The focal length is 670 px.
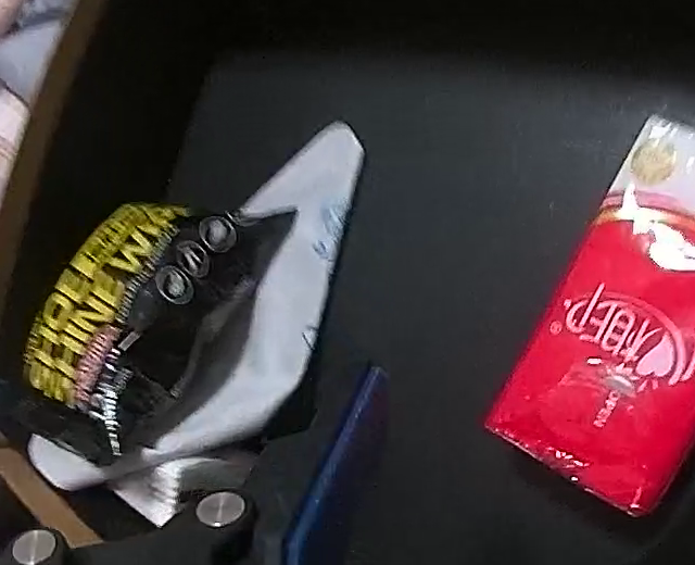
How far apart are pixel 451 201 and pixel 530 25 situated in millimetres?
55

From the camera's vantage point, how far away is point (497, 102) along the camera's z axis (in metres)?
0.171

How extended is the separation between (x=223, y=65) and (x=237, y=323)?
0.102 m

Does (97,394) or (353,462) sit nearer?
(353,462)

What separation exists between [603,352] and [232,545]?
0.080 meters

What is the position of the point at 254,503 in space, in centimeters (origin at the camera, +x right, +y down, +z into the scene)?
(-1.3, 2.8, 8.3)

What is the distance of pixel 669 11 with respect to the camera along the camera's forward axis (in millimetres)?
144

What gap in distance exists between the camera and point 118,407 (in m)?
0.170

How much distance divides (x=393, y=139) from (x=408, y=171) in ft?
0.040

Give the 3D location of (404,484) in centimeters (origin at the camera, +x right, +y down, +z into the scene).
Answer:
(1.2, 5.1, 16.4)

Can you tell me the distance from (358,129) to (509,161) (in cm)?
5.2

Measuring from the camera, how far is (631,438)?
0.117 m

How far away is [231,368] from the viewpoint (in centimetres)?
18.8

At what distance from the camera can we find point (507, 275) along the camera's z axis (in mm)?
159

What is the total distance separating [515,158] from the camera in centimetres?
16.4

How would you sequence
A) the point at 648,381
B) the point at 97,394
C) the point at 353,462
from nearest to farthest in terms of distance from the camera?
the point at 353,462, the point at 648,381, the point at 97,394

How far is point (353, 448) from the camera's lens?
9.7 centimetres

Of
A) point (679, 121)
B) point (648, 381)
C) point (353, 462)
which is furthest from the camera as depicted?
point (679, 121)

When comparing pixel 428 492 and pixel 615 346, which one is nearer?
pixel 615 346

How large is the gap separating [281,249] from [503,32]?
0.089m

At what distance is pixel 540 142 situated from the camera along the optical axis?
161 millimetres

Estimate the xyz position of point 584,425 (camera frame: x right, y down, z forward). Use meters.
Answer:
(0.045, 0.028, 0.122)

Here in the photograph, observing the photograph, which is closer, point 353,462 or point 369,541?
point 353,462
